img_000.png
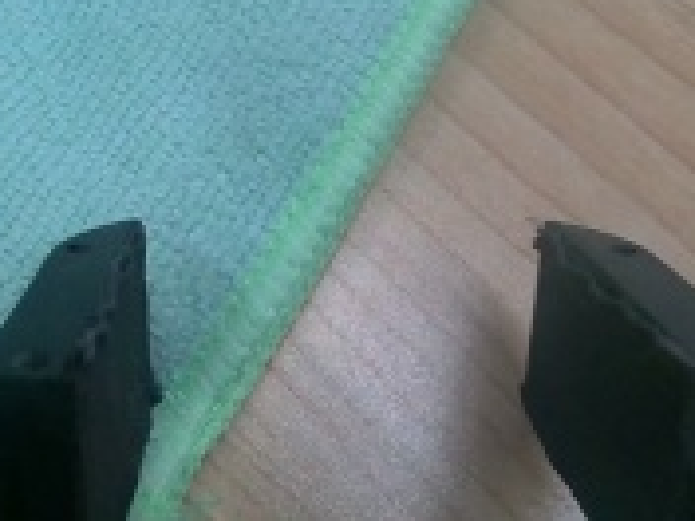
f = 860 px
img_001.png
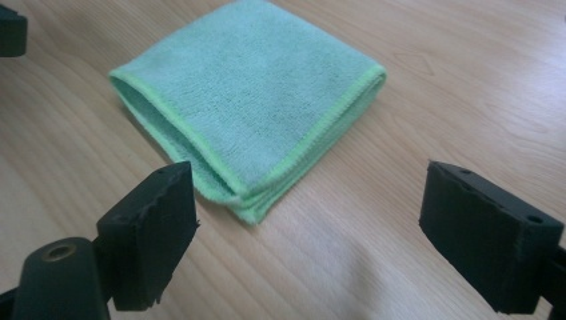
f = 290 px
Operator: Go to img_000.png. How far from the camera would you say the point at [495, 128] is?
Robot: Around 12.9 centimeters.
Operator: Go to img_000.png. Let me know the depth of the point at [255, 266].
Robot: It's 11.5 centimeters away.
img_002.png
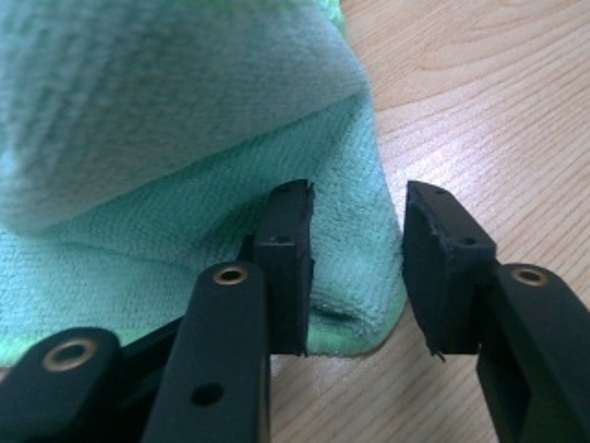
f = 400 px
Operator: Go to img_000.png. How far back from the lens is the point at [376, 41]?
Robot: It's 13.1 centimeters away.
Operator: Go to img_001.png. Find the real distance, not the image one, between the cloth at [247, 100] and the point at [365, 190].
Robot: roughly 8.1 centimeters
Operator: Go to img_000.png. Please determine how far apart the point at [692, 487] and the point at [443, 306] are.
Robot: Roughly 5.0 centimeters in a straight line.
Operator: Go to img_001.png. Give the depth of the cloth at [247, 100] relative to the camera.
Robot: Around 16.3 centimeters.
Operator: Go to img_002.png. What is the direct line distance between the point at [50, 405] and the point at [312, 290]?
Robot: It comes to 5.5 centimeters.
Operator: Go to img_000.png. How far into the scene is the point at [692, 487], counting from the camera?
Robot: Close to 7.1 centimeters.
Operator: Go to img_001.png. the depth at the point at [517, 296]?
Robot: Depth: 6.2 centimeters.
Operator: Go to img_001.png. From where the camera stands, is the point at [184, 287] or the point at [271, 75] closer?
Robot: The point at [184, 287] sits closer.
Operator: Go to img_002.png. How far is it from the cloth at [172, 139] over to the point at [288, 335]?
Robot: Just about 4.6 centimeters.
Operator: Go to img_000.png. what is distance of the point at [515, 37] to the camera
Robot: It's about 13.5 centimeters away.
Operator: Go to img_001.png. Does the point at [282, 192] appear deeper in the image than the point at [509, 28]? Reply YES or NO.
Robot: NO
